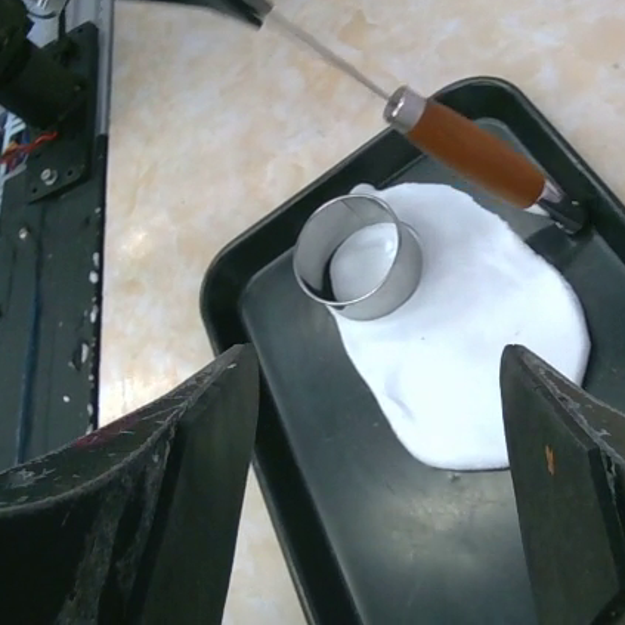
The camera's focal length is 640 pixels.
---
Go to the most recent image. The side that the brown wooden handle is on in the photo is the right.
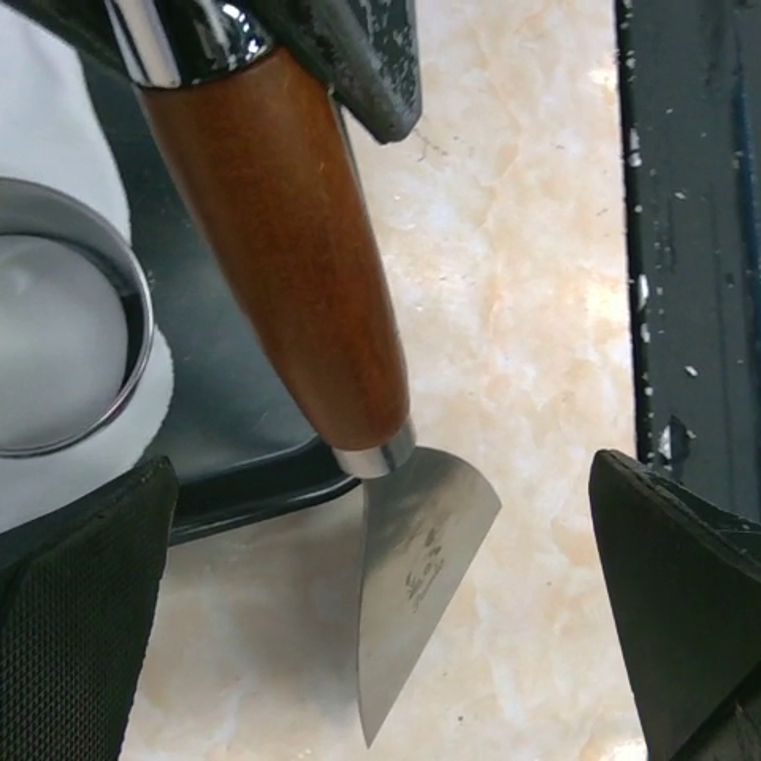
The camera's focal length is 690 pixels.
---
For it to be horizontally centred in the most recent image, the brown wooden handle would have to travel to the right.
